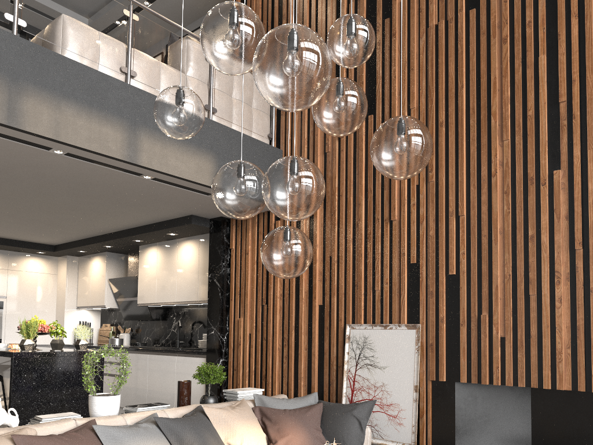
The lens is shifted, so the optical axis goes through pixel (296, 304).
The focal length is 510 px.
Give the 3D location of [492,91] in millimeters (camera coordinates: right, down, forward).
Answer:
(1484, -1618, 3838)

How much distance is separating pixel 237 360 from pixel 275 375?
0.59 metres

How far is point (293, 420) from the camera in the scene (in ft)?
12.8

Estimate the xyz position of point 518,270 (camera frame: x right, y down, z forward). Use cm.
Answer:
(160, -25, 366)

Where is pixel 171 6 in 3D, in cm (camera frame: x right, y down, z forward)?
(-168, -403, 684)

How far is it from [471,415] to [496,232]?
1421mm

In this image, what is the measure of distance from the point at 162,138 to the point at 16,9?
1228 millimetres

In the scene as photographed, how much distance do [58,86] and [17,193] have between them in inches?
68.9

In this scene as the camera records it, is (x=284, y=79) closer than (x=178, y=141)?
Yes

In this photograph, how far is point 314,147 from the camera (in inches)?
196

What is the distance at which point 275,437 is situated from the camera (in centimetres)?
381

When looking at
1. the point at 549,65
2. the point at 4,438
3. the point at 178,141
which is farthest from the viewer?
the point at 178,141

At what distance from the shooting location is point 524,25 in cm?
374

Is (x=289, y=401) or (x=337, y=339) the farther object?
(x=337, y=339)

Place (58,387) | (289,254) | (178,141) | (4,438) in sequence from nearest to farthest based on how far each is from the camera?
(289,254), (4,438), (178,141), (58,387)

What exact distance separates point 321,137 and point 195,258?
2.21 m

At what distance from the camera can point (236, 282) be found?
18.3ft

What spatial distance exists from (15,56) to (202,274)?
124 inches

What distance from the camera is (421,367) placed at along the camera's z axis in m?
4.11

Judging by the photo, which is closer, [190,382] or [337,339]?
[190,382]

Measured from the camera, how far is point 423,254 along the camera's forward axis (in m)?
4.15

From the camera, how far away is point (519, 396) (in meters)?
3.99

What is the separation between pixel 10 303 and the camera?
24.9ft
